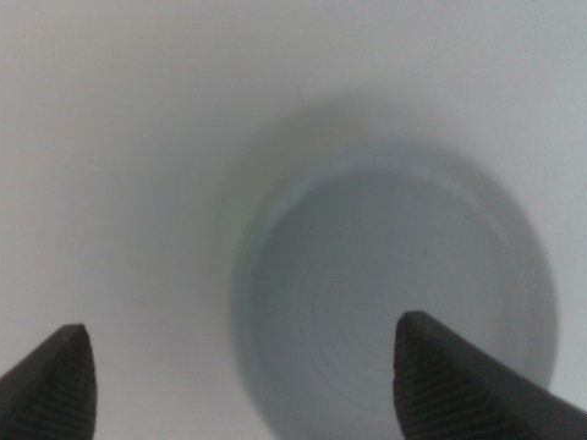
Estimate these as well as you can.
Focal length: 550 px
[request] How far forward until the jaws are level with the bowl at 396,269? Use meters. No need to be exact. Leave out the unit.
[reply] 0.19
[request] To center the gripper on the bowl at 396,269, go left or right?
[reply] right
